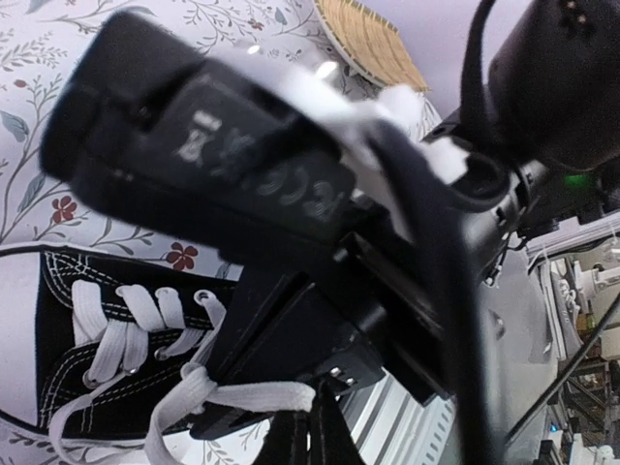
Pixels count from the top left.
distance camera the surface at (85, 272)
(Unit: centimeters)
11.5
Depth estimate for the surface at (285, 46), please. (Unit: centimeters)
30.6
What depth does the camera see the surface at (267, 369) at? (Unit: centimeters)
9.1
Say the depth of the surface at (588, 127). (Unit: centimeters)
6.4
